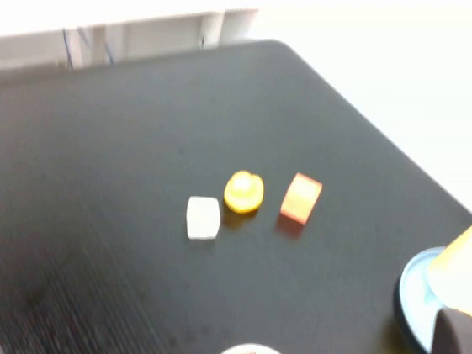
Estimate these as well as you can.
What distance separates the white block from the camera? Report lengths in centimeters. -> Approx. 57.5 cm
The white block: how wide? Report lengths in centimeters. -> Approx. 3.8 cm
